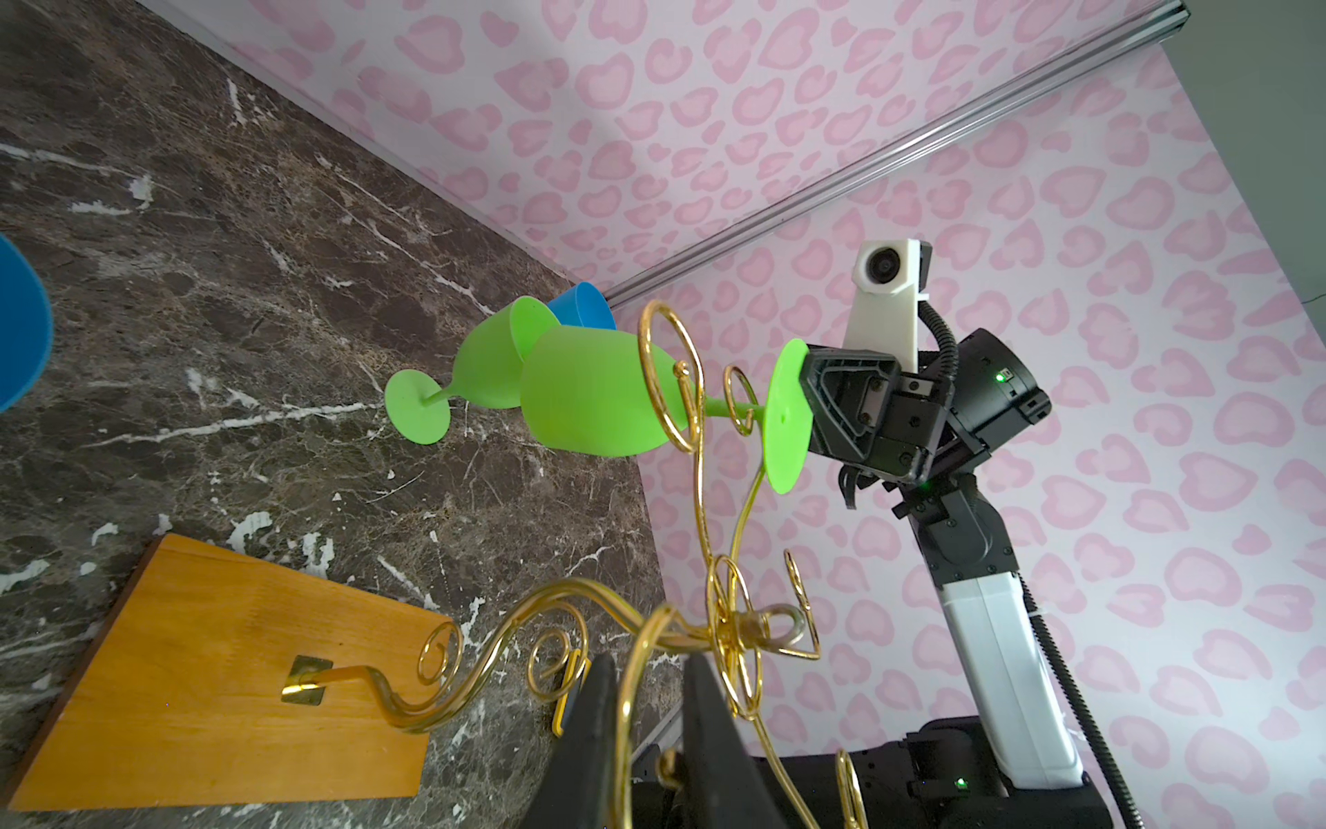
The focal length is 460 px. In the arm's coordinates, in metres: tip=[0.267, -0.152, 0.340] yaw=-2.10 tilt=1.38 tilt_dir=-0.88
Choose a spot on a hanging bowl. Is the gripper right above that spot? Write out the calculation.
Hanging bowl: pixel (595, 398)
Spot straight below the gripper: (48, 764)
Error right in the image ≈ 0.067 m
Error up in the image ≈ 0.157 m
Image right, in the arm's axes = (cos(yaw), sin(yaw)) = (cos(-2.10), sin(-2.10)) = (-0.505, -0.863)
Image up, in the arm's axes = (-sin(yaw), cos(yaw)) = (0.863, -0.505)
Move = error right × image right + error up × image up = 0.067 × (-0.505, -0.863) + 0.157 × (0.863, -0.505) = (0.102, -0.137) m
New position = tip + move = (0.267, -0.152) + (0.102, -0.137) = (0.369, -0.289) m
Distance to move = √(0.102² + (-0.137)²) = 0.171 m
Lined up (within 0.02 m)? 0.171 ≥ 0.02, so no
